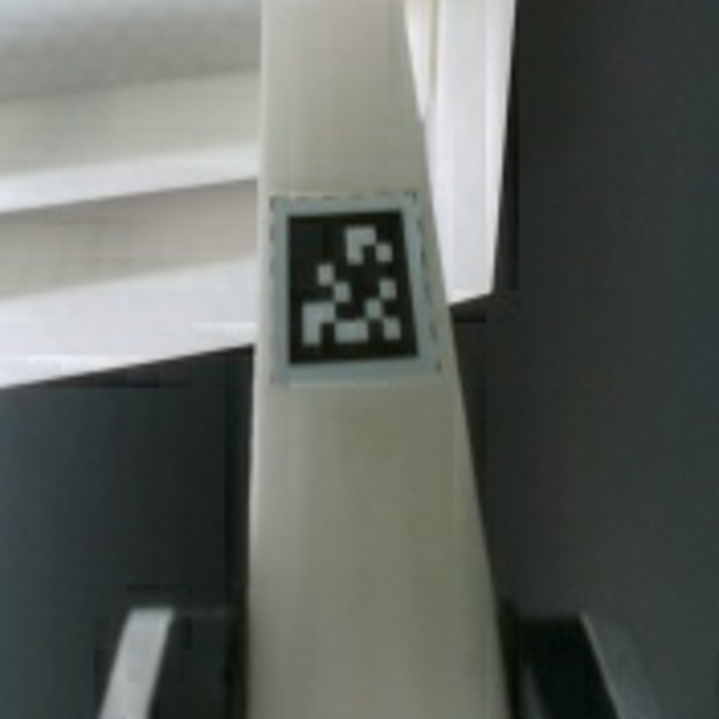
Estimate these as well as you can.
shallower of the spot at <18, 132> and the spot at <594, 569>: the spot at <18, 132>
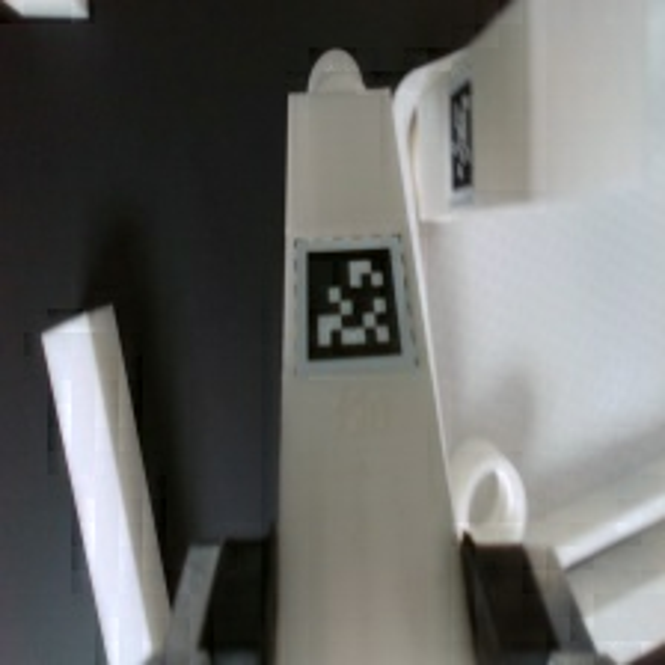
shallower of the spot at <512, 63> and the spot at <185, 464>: the spot at <512, 63>
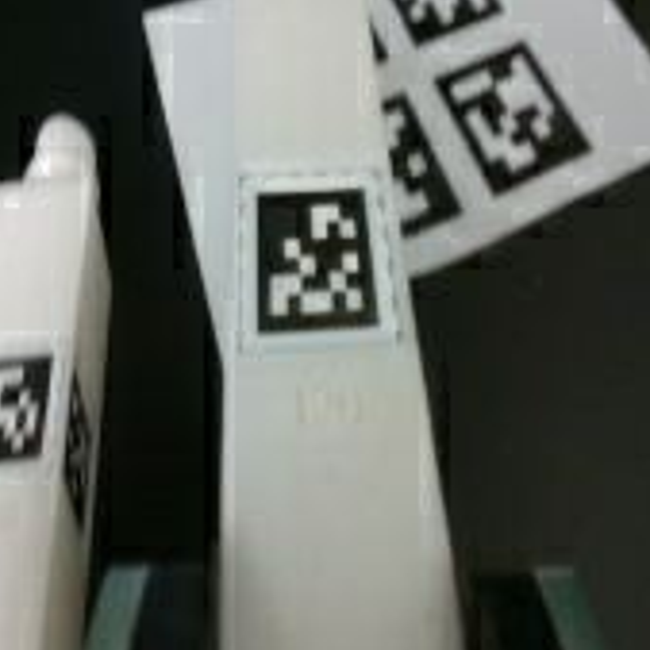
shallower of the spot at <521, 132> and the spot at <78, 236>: the spot at <78, 236>
